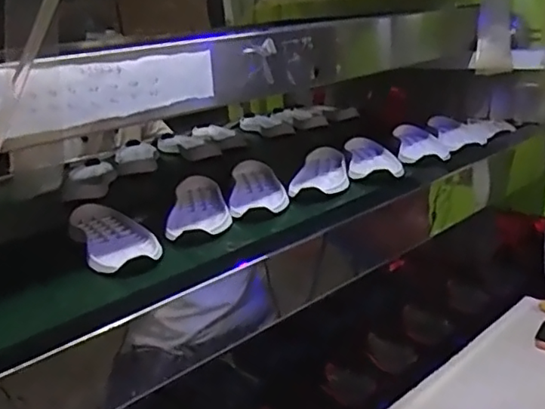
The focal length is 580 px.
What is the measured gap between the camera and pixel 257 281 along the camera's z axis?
3.754 ft

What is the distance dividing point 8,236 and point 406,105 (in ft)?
2.853

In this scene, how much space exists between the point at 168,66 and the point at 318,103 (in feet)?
2.939

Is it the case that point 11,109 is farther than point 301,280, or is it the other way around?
point 301,280

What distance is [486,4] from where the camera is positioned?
1039 millimetres

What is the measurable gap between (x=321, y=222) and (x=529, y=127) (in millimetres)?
598

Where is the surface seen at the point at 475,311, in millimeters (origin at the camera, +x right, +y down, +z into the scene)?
(365, 191, 1046)

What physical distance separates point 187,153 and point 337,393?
0.534 m

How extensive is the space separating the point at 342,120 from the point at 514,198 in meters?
0.423

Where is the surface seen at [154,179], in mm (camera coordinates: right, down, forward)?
(-213, -44, 1054)

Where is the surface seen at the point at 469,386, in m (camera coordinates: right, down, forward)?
(0.292, 0.271, 0.866)

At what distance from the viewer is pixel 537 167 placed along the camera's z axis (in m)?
1.044

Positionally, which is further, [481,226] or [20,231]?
[481,226]

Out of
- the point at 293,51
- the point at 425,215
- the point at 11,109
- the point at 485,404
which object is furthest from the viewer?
the point at 425,215

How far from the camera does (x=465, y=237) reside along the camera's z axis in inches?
46.60

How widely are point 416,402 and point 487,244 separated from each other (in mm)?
500

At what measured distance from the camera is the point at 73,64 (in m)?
0.558

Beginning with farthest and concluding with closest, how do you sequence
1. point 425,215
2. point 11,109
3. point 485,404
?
point 425,215 > point 485,404 > point 11,109

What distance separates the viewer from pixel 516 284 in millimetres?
1134

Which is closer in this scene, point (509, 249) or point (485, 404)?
point (485, 404)

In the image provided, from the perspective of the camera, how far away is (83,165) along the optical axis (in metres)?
1.068

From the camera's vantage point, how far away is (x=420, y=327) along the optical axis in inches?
39.83

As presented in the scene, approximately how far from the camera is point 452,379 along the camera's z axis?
2.902 feet
